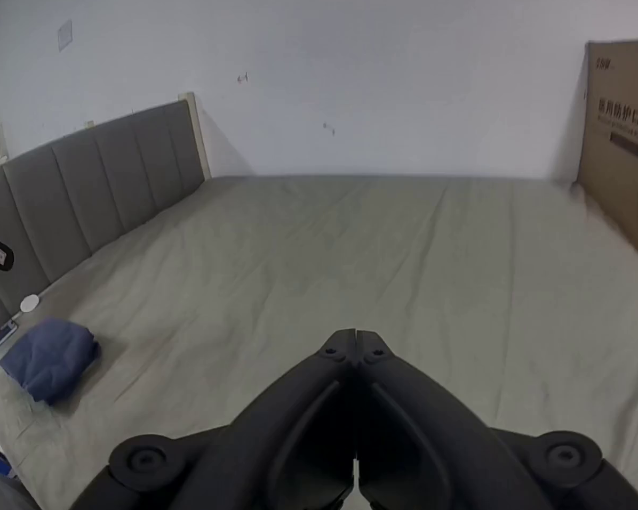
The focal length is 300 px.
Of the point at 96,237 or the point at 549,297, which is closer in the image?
the point at 549,297

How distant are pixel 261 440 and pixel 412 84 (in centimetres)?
103.0

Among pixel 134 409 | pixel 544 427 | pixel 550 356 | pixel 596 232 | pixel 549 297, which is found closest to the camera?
pixel 544 427

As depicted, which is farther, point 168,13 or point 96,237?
point 168,13

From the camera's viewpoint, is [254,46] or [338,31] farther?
[254,46]

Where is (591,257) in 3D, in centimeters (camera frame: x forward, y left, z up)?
(47.4, -57.5, -3.0)

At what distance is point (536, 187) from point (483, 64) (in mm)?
440

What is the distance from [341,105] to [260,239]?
0.575 meters

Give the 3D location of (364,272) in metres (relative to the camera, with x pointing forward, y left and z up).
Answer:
(0.579, -0.087, -0.034)

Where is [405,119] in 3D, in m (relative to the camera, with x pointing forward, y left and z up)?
(0.919, -0.288, 0.452)

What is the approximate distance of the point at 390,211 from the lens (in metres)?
0.782

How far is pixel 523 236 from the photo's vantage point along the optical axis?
587 millimetres

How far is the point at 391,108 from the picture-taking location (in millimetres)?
916

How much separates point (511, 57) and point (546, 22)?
184 mm

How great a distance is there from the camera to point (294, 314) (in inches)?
20.07

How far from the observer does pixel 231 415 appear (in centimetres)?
36.0

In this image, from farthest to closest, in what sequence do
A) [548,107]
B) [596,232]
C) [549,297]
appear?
[548,107] → [596,232] → [549,297]

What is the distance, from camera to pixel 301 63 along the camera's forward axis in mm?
922

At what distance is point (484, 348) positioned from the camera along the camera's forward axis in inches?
15.01

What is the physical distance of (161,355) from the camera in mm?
453

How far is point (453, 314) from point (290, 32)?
3.345 feet

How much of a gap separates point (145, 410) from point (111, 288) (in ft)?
1.237

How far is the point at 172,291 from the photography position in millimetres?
599
